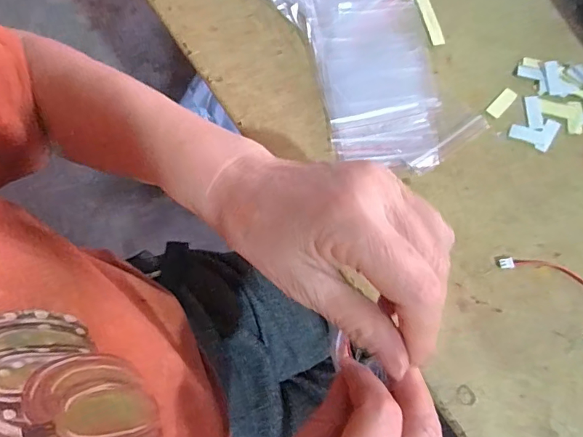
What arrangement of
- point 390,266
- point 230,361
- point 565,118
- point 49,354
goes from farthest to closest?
point 230,361, point 565,118, point 49,354, point 390,266

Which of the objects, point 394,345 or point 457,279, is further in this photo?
point 457,279

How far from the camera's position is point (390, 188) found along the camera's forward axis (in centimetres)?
19.4

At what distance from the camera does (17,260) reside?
0.233 metres

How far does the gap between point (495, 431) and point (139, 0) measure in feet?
4.384

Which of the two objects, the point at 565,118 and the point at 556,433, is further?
the point at 565,118

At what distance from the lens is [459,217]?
320 mm

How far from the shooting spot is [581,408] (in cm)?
28.2

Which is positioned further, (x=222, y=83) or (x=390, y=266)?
(x=222, y=83)

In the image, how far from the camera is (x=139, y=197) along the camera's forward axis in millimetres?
1123

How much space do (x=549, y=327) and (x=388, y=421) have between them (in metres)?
0.172

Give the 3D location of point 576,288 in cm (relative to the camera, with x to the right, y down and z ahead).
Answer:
(19.8, 4.9, 30.4)

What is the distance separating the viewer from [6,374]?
20.9cm

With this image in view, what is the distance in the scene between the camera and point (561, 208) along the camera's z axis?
12.59 inches

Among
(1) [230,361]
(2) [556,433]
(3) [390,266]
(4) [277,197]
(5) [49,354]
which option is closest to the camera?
(3) [390,266]

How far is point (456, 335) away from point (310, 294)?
150mm

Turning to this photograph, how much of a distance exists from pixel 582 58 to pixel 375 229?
299 millimetres

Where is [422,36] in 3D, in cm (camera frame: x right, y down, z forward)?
(10.9, -15.2, 36.5)

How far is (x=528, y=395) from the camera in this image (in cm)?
28.5

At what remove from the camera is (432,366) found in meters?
0.292

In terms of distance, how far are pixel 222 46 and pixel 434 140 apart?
0.626 feet

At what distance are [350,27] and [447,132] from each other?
0.393 ft

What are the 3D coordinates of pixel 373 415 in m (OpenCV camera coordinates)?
(0.035, 0.086, 0.189)
